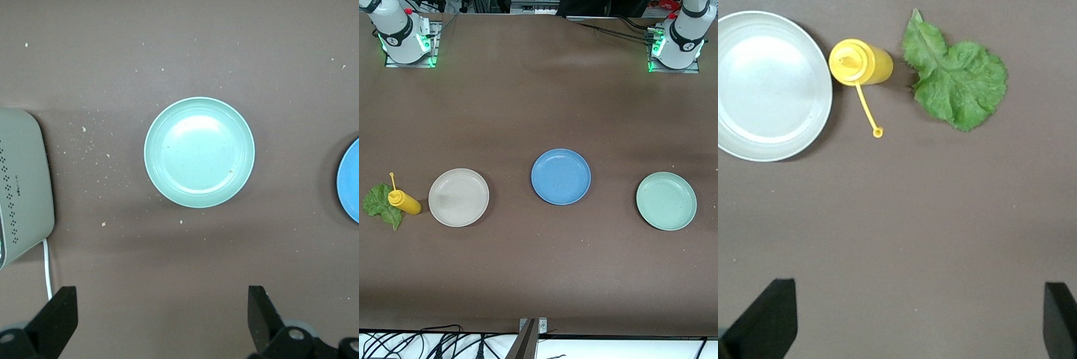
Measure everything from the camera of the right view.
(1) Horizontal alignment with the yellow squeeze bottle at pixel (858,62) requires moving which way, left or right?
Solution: Left.
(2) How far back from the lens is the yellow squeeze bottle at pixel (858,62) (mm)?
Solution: 427 mm.
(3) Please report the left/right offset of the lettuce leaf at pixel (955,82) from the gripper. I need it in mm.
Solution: Right: 19 mm.
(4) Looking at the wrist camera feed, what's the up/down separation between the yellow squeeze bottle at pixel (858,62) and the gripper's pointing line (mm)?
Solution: Up: 104 mm.
